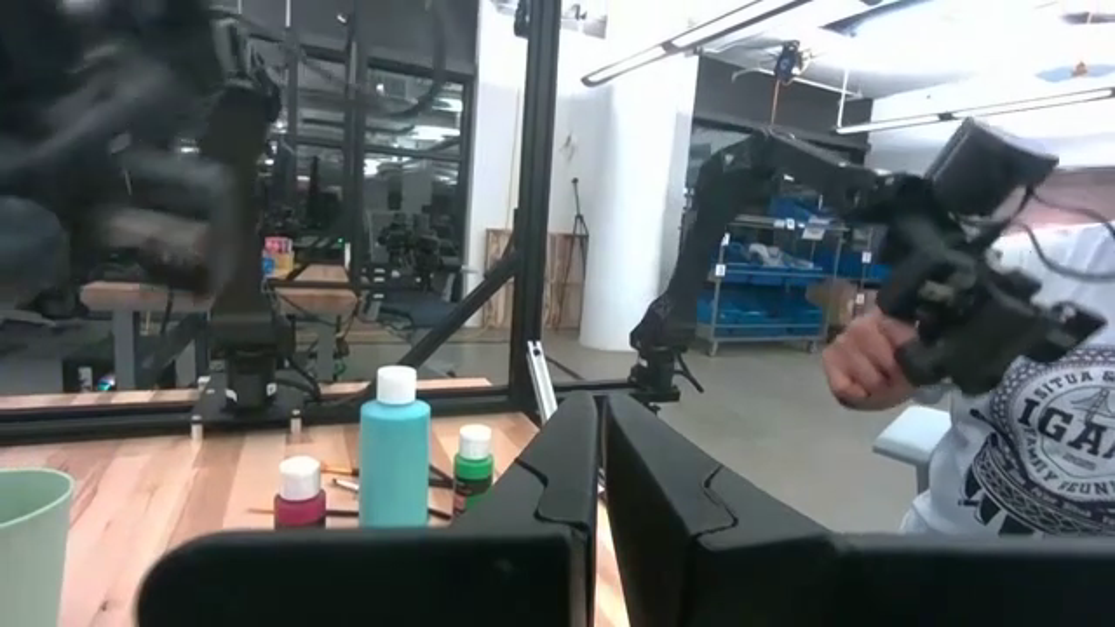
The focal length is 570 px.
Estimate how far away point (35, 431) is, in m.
0.62
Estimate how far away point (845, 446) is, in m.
2.96
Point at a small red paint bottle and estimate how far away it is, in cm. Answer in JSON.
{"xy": [300, 498], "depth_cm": 38.4}
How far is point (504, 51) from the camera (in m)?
4.42
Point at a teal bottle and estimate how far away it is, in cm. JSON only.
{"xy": [392, 415], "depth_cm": 39.9}
